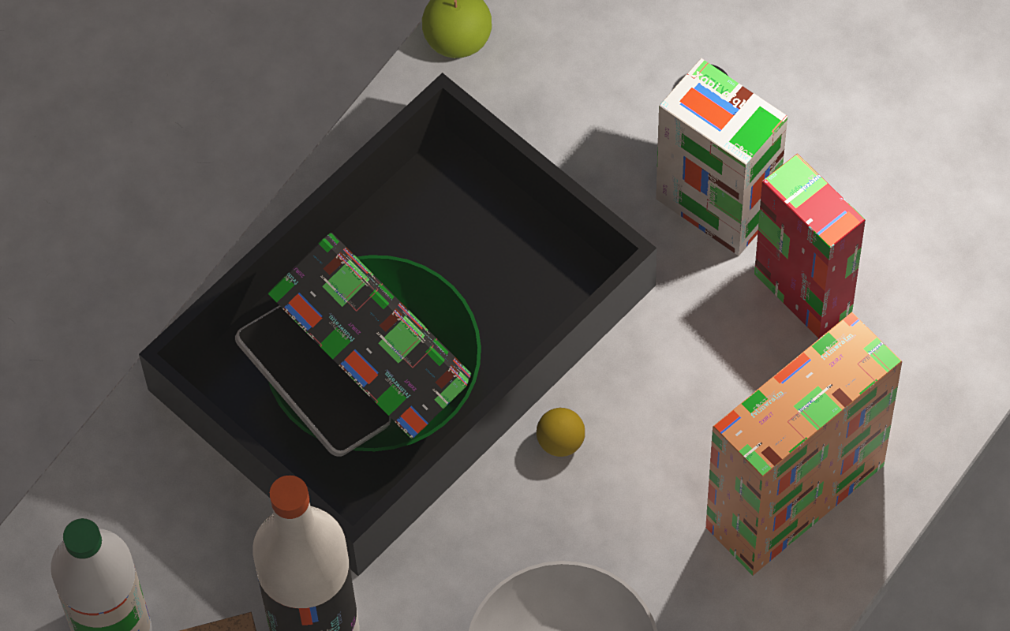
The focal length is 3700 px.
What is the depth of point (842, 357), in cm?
302.9
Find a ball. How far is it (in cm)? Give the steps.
Position in the image: (560, 431)
Edge pixels: (536, 432), (585, 432)
Size in pixels = 585 - 536 = 49 px
True size: about 4.2 cm
Depth = focal length * true size / size in pixels = 3700 * 4.2 / 49 = 317.1 cm
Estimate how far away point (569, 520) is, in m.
3.205
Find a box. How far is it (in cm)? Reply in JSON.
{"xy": [808, 245], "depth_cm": 315.2}
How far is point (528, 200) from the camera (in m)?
3.339
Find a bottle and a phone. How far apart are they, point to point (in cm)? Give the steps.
Bottle: pixel (98, 580), depth: about 300.7 cm
Phone: pixel (312, 382), depth: about 319.3 cm
Gap in the image plane: about 22.8 cm
Depth gap = 319.3 - 300.7 = 18.6 cm
Straight-line distance = sqrt(gap in the image plane^2 + depth gap^2) = sqrt(22.8^2 + 18.6^2) = 29.4 cm
